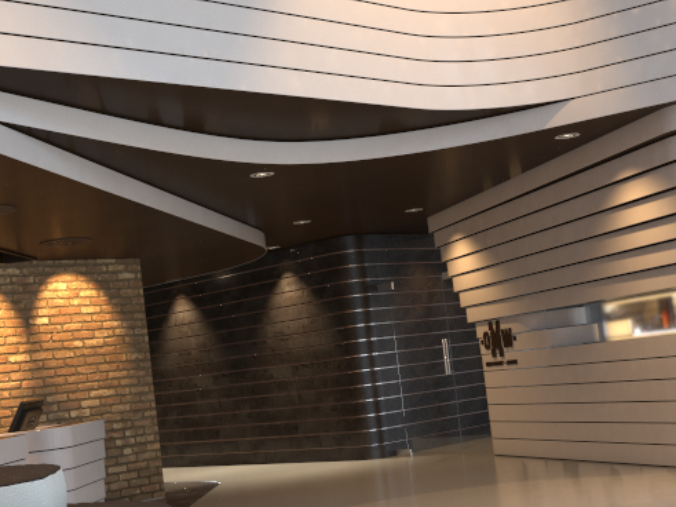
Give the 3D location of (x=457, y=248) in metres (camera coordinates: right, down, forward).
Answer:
(1.30, -0.05, 13.17)

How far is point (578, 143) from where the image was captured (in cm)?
991

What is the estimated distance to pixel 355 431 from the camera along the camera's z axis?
14.5m

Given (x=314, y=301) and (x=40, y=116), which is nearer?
(x=40, y=116)

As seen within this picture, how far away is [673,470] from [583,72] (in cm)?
330

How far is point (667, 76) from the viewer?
28.0 ft

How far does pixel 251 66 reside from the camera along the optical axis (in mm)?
7546

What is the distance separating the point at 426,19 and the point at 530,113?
41.5 inches

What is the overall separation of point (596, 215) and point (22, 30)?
5496 mm

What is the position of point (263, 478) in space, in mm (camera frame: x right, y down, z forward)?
(-827, 2509, 13423)

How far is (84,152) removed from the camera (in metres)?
7.88

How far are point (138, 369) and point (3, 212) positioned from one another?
421 cm

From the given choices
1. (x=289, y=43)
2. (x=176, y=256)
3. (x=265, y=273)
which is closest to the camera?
(x=289, y=43)

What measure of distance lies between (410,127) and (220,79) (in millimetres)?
2332

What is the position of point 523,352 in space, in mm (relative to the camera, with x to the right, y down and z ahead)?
(1866, 991, 12162)

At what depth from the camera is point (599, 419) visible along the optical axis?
10.9 metres

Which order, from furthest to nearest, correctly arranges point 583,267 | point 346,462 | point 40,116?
point 346,462 → point 583,267 → point 40,116

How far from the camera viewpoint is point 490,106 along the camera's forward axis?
29.3 feet

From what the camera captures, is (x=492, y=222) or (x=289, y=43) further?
(x=492, y=222)

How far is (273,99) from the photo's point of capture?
309 inches

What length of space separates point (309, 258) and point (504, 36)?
253 inches

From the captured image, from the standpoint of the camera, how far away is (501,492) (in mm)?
9564

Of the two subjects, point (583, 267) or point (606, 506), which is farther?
point (583, 267)
